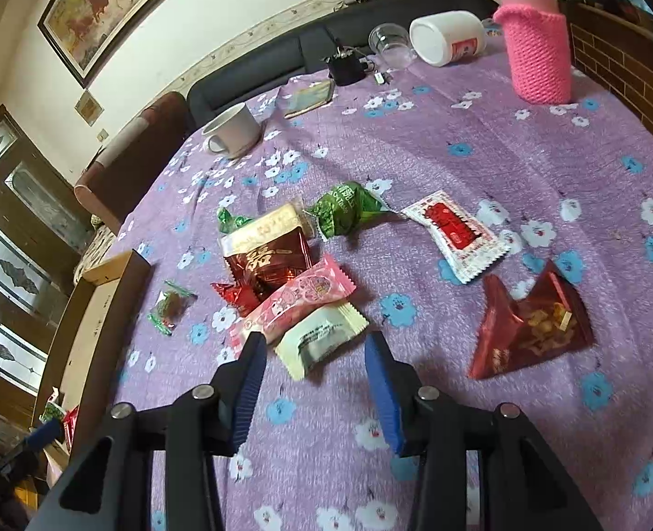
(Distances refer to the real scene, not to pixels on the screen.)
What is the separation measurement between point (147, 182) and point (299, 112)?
50.89 inches

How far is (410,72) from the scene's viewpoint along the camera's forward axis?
34.8 centimetres

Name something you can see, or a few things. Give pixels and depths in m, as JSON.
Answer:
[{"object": "purple flowered tablecloth", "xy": [477, 158], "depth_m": 0.196}, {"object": "dark red triangular pouch", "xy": [530, 326], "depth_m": 0.096}, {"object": "cream packet", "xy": [321, 340], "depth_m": 0.151}, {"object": "red panel", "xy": [454, 237], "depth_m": 0.160}, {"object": "dark red foil packet", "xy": [266, 252], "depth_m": 0.196}, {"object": "pink packet", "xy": [300, 298], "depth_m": 0.169}]

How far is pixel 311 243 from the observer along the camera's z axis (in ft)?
0.73

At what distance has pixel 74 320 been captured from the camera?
12.80 inches

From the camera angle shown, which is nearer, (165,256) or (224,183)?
(165,256)

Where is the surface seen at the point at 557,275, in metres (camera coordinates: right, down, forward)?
(0.105, 0.004, 0.096)

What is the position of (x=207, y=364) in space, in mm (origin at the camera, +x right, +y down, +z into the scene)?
(-90, 75, 194)

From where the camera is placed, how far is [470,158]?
19.9 centimetres

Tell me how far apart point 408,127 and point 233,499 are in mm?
346

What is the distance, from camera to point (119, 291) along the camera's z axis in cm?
26.5

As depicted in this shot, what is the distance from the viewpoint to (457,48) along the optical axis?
0.934ft

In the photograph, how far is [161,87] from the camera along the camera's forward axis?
1.44 metres

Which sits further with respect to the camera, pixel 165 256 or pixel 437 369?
pixel 165 256

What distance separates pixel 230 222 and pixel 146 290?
0.15 metres

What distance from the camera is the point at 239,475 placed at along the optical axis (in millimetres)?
131

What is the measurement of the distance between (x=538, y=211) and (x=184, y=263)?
33.1 cm

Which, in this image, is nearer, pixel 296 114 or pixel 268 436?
pixel 268 436
